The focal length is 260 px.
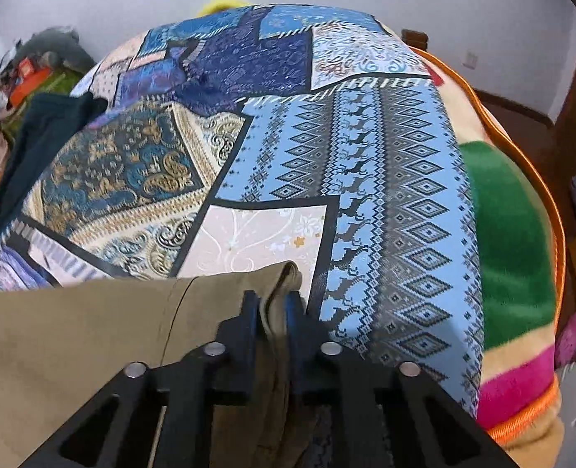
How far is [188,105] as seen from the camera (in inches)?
9.58

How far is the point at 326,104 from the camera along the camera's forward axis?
8.16 inches

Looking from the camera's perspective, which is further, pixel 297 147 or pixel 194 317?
pixel 297 147

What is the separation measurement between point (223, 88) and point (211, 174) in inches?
6.22

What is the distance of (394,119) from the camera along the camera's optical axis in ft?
0.55

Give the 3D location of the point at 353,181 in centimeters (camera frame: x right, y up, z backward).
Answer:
(4.1, 3.3, -15.6)

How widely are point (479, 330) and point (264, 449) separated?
10.6 cm

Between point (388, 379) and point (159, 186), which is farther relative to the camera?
point (159, 186)

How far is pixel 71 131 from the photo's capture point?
0.25 meters

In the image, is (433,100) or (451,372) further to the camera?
(433,100)

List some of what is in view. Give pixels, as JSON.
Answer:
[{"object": "dark garment", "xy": [40, 142]}, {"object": "khaki pants", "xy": [48, 336]}]

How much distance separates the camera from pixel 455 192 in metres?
0.13

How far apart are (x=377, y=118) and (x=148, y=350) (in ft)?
0.70

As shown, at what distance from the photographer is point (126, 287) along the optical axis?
0.12m

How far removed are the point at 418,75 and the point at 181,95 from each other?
27.2 cm

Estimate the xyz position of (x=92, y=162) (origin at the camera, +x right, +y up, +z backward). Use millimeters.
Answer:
(-173, 66, -173)

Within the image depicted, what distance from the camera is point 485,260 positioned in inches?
4.27

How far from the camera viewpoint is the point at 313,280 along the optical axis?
13.0 cm
